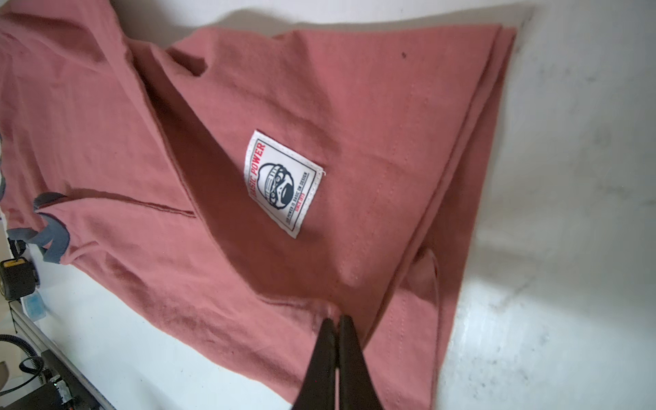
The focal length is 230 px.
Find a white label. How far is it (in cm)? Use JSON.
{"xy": [281, 175], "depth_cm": 12.7}
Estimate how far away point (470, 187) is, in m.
0.099
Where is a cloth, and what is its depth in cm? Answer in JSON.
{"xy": [131, 121], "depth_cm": 18.1}
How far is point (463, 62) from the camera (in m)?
0.090
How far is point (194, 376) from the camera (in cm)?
22.8
